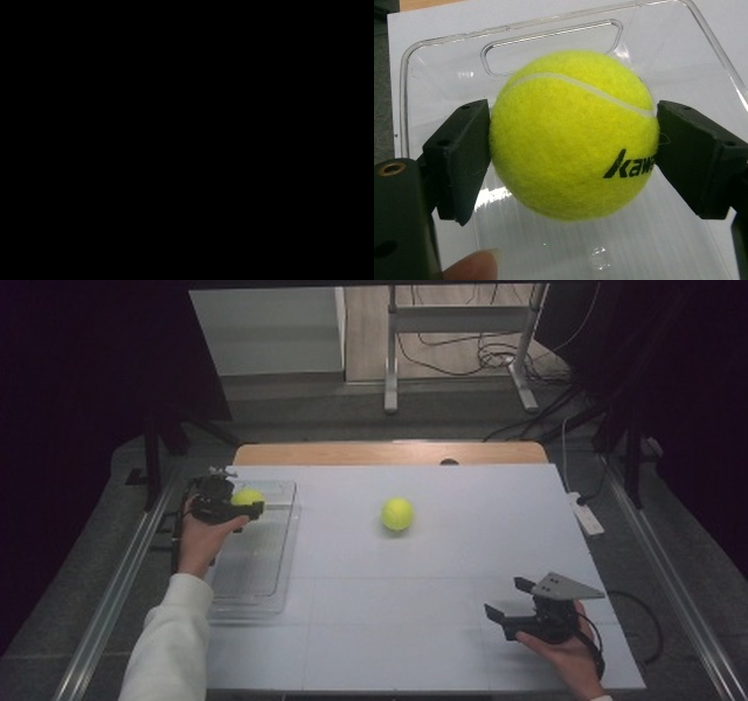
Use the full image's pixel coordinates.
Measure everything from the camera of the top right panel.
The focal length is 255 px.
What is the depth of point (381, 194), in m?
0.060
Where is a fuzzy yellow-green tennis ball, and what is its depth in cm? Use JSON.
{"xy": [574, 136], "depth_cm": 6.6}
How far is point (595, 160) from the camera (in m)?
0.066
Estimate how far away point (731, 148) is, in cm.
6.9
